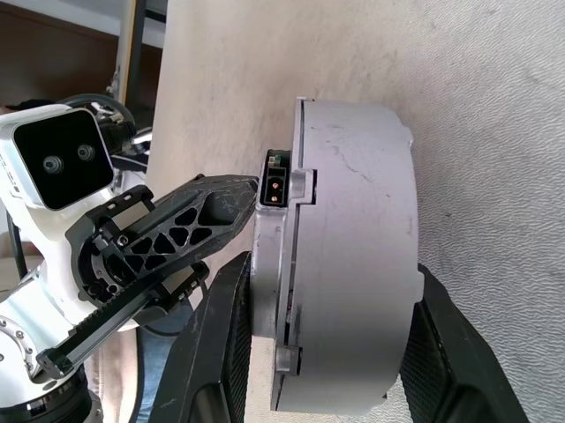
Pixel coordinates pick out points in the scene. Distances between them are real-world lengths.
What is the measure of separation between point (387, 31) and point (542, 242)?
0.103 m

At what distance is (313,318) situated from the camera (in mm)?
71

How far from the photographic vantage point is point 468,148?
10.9 cm

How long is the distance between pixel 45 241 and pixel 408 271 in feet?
0.499

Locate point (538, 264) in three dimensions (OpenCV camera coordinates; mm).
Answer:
(68, 14, 89)

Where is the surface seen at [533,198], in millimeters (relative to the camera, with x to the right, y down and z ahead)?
(68, -3, 92)

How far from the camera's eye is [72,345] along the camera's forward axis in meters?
0.117

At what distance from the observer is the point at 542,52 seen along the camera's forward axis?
9.4 centimetres

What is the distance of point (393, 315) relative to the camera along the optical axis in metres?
0.068

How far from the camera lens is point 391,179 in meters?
0.074

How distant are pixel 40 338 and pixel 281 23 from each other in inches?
9.39

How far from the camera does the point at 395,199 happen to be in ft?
0.235

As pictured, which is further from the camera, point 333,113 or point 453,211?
point 453,211

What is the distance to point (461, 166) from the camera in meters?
0.110

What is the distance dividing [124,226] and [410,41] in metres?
0.132

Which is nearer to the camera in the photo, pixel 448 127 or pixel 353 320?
pixel 353 320

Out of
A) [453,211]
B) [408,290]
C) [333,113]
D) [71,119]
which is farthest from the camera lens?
[71,119]
